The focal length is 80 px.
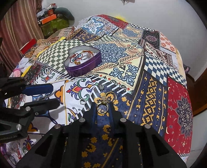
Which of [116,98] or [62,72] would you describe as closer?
[116,98]

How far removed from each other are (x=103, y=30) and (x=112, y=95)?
44.1 centimetres

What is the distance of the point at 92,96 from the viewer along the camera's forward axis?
12.8 centimetres

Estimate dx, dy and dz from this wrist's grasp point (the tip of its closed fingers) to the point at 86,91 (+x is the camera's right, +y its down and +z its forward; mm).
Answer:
(-25, -26, 3)

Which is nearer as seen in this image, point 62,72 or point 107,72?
point 107,72

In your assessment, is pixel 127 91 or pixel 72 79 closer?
pixel 127 91

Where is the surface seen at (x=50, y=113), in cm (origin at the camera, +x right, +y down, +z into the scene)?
(-8.1, 4.5, 10.3)

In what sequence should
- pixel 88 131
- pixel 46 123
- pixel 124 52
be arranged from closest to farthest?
pixel 88 131 < pixel 46 123 < pixel 124 52

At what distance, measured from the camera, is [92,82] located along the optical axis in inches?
5.55

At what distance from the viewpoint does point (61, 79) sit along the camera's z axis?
0.19m

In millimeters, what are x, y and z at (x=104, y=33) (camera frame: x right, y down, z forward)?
(21, -304, 395)

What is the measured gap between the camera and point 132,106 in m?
0.12

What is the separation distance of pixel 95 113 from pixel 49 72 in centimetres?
20.7

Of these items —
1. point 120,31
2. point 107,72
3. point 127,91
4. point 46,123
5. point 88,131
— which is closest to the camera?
point 88,131

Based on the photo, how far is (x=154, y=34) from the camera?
0.42 m

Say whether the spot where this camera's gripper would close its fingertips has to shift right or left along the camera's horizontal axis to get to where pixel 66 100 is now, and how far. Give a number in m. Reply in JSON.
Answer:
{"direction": "left", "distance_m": 0.058}

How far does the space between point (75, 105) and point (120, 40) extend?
12.12 inches

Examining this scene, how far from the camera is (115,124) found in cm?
7.3

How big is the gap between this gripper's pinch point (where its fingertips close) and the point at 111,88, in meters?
0.04

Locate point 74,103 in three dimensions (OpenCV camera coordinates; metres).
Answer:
(-0.041, 0.029, 0.120)

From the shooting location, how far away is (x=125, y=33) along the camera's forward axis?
43.5 centimetres

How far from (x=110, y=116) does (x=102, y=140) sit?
0.116 feet

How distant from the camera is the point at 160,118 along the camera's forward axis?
107 millimetres

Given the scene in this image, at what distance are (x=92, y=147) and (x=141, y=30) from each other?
0.74 meters

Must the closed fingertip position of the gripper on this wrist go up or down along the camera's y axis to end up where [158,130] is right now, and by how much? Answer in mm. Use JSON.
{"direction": "down", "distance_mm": 41}

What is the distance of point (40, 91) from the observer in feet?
0.34

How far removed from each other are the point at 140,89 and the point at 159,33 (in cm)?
63.2
